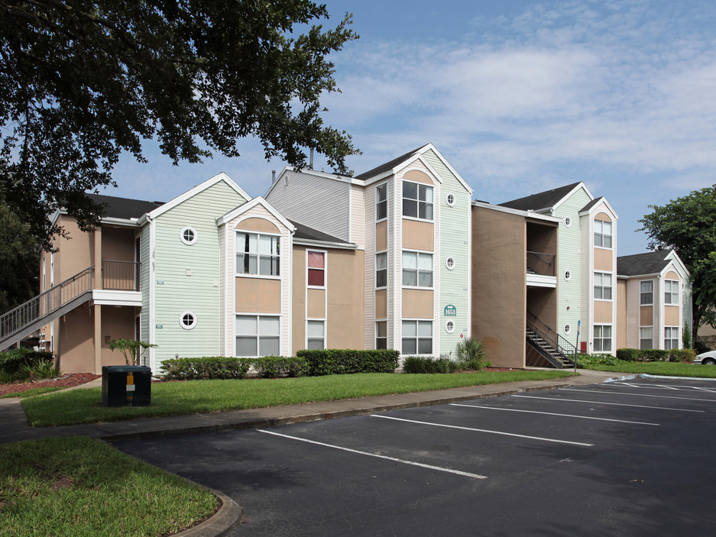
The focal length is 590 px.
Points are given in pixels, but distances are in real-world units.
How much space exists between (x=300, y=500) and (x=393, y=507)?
3.57ft

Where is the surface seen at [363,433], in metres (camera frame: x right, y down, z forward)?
(0.10, 3.11, 11.13)

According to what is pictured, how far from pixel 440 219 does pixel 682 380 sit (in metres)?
11.9

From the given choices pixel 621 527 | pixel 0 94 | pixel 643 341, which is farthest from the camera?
pixel 643 341

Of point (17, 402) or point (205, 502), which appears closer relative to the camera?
point (205, 502)

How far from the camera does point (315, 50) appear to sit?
8519 mm

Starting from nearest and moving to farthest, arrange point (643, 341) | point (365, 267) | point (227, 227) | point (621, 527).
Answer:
point (621, 527), point (227, 227), point (365, 267), point (643, 341)

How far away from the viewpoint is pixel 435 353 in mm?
26665

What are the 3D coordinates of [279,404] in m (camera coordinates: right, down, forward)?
(-1.89, 3.27, 14.21)

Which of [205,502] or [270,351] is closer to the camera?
[205,502]

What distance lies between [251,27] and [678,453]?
8979 mm

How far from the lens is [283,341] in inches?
931

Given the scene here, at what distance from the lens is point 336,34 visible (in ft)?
27.9

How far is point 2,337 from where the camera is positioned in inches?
783

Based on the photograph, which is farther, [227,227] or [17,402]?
[227,227]

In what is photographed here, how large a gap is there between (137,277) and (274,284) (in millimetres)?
5477

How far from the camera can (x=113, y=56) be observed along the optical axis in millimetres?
9548

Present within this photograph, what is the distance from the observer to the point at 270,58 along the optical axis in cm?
790

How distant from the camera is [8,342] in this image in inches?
769

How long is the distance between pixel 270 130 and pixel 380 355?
1706cm

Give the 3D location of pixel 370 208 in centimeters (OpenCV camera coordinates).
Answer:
(56, -273, 2705)

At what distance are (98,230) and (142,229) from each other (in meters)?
1.54

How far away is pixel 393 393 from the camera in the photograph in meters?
16.8
